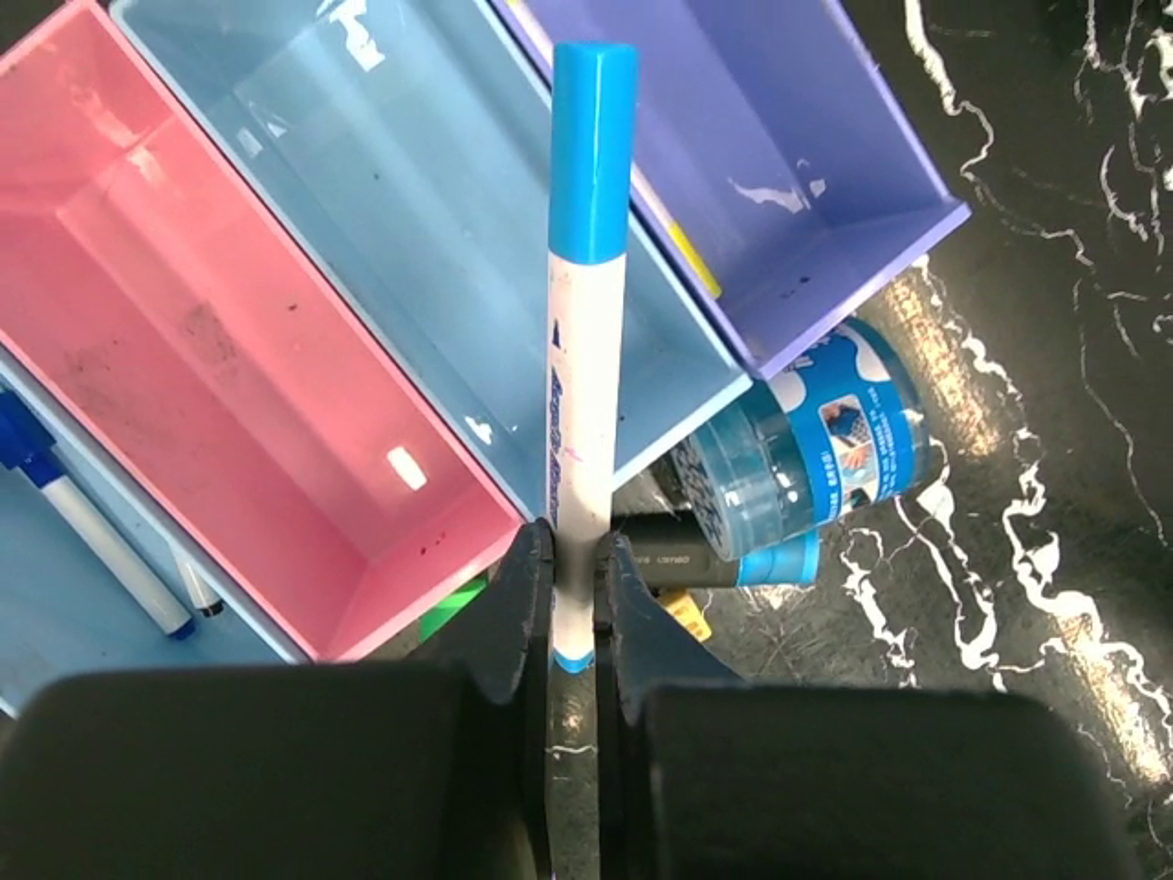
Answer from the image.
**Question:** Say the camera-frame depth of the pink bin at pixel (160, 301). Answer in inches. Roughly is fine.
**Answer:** 10 inches

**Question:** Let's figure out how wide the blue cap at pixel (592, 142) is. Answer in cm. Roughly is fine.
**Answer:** 1 centimetre

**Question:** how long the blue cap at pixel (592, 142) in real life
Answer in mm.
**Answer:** 30 millimetres

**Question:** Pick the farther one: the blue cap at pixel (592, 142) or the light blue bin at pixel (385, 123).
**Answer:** the light blue bin

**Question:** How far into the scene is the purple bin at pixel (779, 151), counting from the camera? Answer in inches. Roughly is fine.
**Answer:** 10 inches

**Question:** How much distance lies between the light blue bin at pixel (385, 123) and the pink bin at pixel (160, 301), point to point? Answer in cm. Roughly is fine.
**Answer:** 10 centimetres

